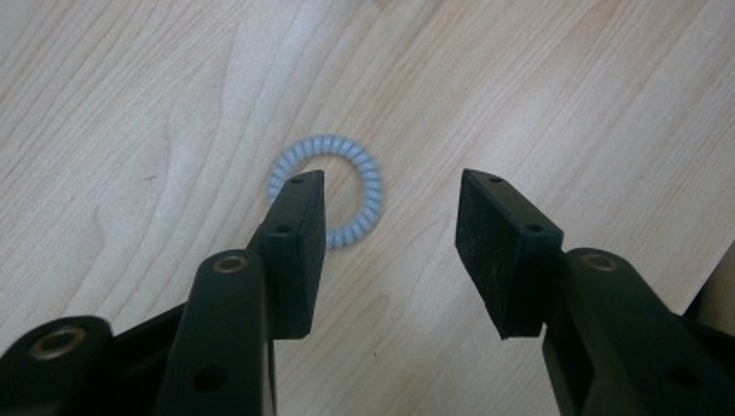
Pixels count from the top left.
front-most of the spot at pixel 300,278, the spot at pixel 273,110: The spot at pixel 300,278
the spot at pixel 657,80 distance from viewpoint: 7.3in
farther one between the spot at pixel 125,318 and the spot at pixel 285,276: The spot at pixel 125,318
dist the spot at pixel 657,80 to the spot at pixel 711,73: 1.1in
